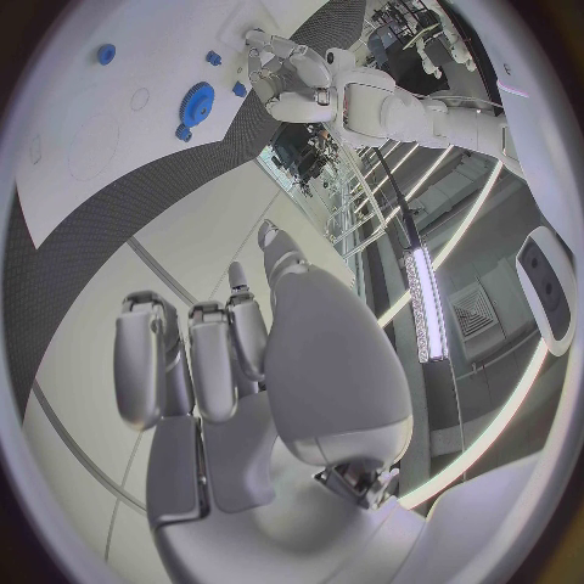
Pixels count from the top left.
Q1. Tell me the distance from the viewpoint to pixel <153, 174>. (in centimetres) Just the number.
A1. 18.9

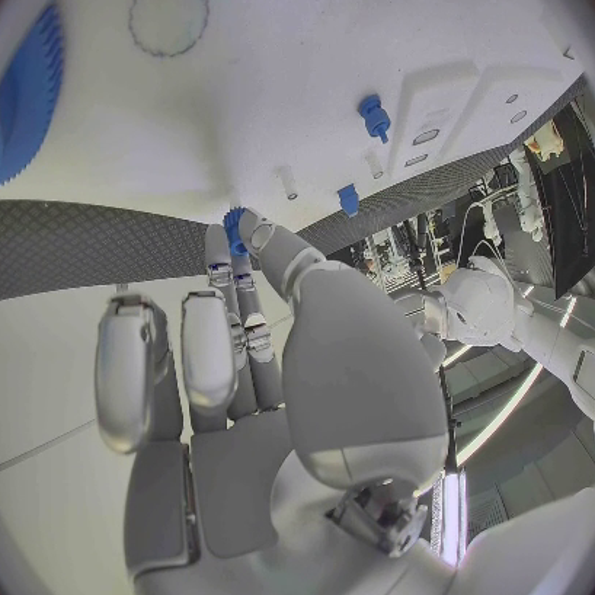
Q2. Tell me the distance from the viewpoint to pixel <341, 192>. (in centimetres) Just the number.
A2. 18.3

